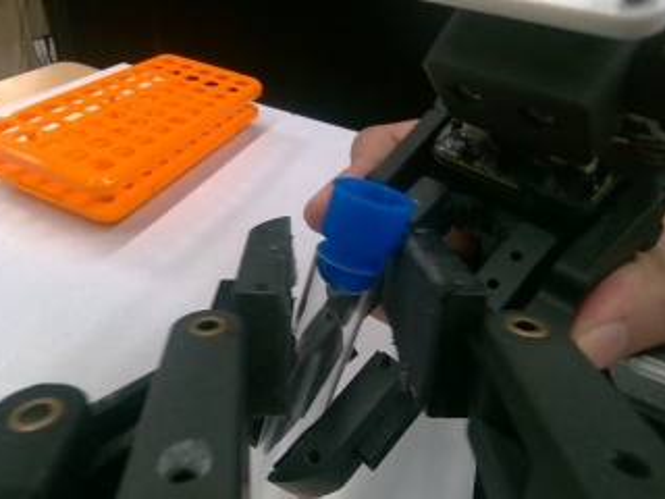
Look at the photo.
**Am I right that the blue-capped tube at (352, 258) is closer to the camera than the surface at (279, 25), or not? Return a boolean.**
true

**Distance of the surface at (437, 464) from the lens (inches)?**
It's 9.1 in away.

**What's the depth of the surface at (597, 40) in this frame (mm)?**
108 mm or so.

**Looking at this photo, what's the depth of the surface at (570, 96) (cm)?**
Roughly 11.1 cm from the viewpoint.

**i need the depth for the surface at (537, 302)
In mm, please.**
That's 111 mm.

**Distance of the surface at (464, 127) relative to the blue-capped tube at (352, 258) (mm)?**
About 78 mm, straight-line.

